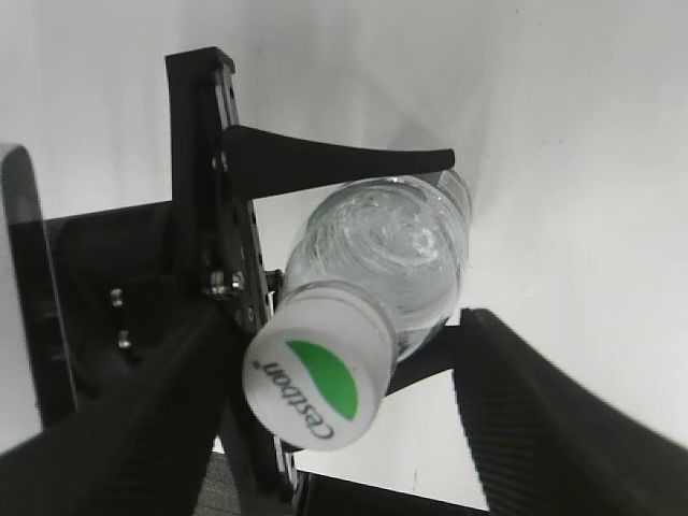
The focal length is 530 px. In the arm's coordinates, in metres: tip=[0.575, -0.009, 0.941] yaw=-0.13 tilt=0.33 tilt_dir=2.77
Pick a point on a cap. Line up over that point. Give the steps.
Cap: at (319, 370)
Spot straight below the gripper: (341, 349)
Error right in the image ≈ 0.000 m
Error up in the image ≈ 0.002 m
Image right, in the arm's axes = (cos(yaw), sin(yaw)) = (cos(-0.13), sin(-0.13)) = (0.992, -0.130)
Image up, in the arm's axes = (-sin(yaw), cos(yaw)) = (0.130, 0.992)
Move = error right * image right + error up * image up = 0.000 * (0.992, -0.130) + 0.002 * (0.130, 0.992) = (0.000, 0.002) m
Target = tip + move = (0.575, -0.009) + (0.000, 0.002) = (0.575, -0.007) m
Distance to move = sqrt(0.000^2 + 0.002^2) = 0.002 m
Lined up before the move (within 0.02 m)? 0.002 < 0.02, so yes
